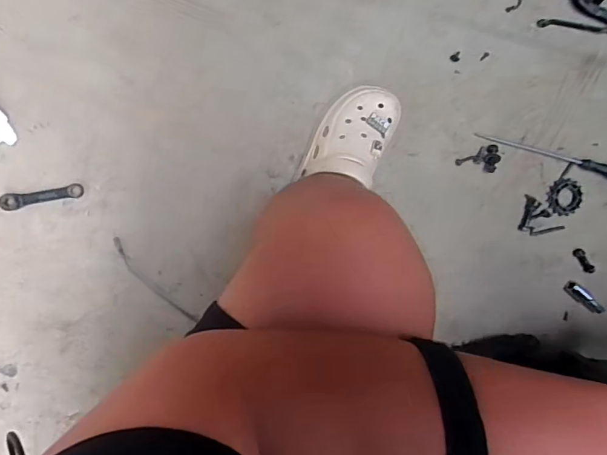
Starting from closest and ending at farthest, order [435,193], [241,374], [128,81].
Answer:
[241,374] → [128,81] → [435,193]

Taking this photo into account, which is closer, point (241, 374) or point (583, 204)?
point (241, 374)

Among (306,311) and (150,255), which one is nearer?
(306,311)

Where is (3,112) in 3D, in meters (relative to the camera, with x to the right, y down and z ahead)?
(-0.475, -0.182, 0.731)

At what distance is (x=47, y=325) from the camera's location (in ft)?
2.549

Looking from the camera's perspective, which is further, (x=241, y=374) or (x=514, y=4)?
(x=514, y=4)

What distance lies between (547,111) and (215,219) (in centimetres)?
59.2

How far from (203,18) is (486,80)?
47.4cm

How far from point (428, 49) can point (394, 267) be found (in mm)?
637

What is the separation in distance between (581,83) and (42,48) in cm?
88.7

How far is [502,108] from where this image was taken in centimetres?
79.9

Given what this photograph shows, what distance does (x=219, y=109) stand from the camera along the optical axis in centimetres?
76.8

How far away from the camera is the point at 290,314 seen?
27.9cm

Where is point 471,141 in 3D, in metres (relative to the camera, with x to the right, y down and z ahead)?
(0.285, -0.147, 0.810)

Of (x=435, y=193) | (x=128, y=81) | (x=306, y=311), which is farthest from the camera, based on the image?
(x=435, y=193)

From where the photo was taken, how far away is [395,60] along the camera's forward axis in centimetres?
79.3

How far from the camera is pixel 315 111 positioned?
0.783 meters

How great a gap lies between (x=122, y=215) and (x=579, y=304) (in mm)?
818

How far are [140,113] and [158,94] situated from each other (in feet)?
0.144

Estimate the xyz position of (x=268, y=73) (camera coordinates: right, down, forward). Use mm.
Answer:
(-57, -249, 760)

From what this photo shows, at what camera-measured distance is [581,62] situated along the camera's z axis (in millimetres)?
807

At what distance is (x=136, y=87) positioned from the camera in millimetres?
753

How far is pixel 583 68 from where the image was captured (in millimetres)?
810
